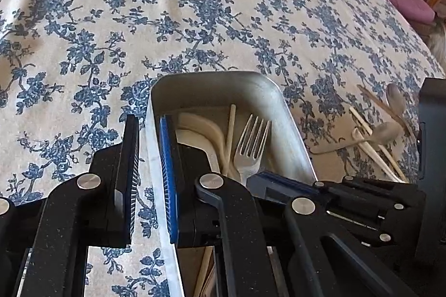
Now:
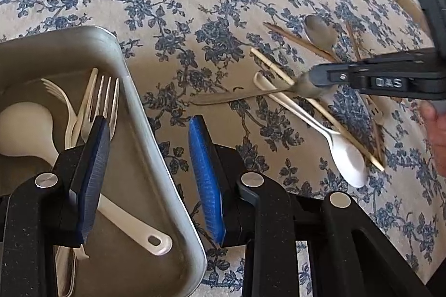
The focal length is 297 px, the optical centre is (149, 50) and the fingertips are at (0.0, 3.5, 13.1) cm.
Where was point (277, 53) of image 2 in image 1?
[366, 113]
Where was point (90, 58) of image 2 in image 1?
[240, 97]
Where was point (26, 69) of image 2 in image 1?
[186, 98]
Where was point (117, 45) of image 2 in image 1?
[276, 93]
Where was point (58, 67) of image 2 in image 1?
[208, 100]
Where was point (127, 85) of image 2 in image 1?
[285, 129]
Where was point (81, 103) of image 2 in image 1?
[227, 136]
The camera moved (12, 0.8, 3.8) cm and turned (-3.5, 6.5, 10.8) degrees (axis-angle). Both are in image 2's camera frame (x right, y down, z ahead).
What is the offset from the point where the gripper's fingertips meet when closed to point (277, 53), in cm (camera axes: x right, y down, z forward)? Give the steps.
In image 1: (366, 113)
Lens distortion: too large to triangulate
Depth ≈ 30.8 cm
Right of the camera ≈ 14.1 cm
Down from the camera ≈ 0.3 cm
From the fingertips = (right, down, depth) - fingertips = (14.1, 0.3, 30.8) - (0.0, 3.5, 13.1) = (14.1, -3.2, 17.7) cm
Between the fingers? no
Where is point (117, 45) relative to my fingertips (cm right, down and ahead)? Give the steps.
In image 1: (276, 93)
Lens distortion: too large to triangulate
Depth ≈ 22.8 cm
Right of the camera = (x - centre x) * depth / focal length = (117 - 149) * 22.8 / 297 = -2.5 cm
Down from the camera = (y - centre y) * depth / focal length = (45 - 50) * 22.8 / 297 = -0.4 cm
From the fingertips = (right, down, depth) - fingertips = (-2.5, -0.4, 22.8) - (0.0, 3.5, 13.1) = (-2.5, -3.9, 9.7) cm
Between the fingers? no
